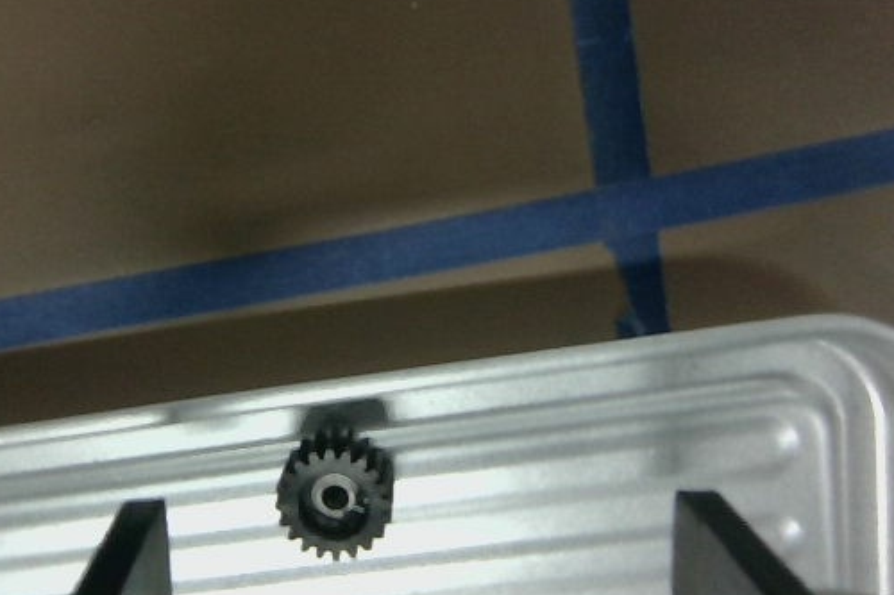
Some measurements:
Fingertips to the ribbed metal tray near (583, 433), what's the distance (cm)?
3.6

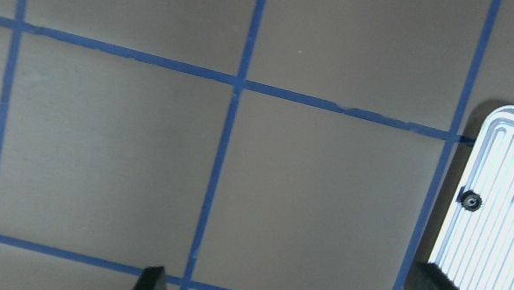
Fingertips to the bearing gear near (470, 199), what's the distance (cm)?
36.3

